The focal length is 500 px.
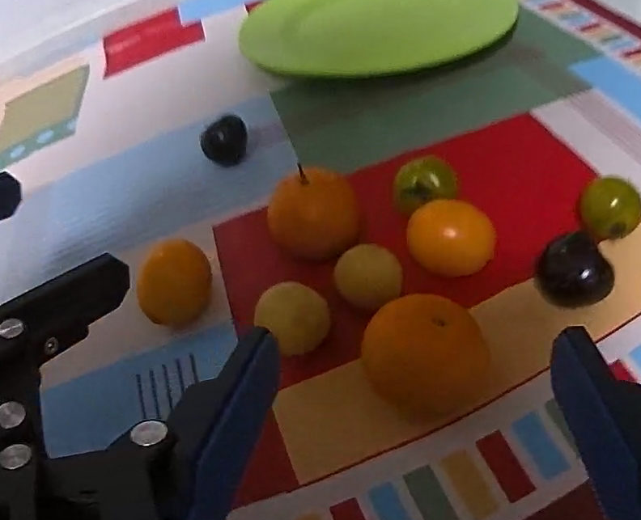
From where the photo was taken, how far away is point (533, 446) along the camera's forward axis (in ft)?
0.488

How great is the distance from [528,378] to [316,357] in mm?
80

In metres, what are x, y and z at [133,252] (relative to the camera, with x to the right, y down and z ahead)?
(-0.100, -0.002, 0.253)

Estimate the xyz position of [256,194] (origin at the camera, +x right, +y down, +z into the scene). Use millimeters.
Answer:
(-34, -34, 262)

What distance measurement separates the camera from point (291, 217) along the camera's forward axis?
204 mm

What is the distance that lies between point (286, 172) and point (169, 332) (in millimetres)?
108

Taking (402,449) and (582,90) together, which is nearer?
(402,449)

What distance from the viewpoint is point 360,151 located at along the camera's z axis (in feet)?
0.874

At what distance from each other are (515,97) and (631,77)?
8.9 centimetres

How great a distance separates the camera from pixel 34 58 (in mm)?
444

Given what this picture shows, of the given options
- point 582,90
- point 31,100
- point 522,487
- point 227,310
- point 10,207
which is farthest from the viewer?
point 31,100

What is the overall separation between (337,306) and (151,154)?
0.181 m

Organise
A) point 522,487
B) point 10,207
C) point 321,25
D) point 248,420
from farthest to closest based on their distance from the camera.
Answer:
point 321,25 > point 10,207 > point 522,487 > point 248,420

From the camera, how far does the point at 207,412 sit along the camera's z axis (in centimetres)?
8.8

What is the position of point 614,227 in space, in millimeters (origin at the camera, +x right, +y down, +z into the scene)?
(121, -11, 180)

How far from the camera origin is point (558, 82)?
274 millimetres

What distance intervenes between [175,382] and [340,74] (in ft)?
0.657

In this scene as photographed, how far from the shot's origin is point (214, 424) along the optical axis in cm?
8.5

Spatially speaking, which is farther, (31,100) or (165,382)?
(31,100)

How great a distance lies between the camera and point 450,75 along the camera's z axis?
0.982ft

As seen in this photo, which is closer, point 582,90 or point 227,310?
point 227,310

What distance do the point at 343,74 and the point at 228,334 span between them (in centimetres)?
17.3

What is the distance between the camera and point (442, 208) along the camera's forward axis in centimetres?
18.9
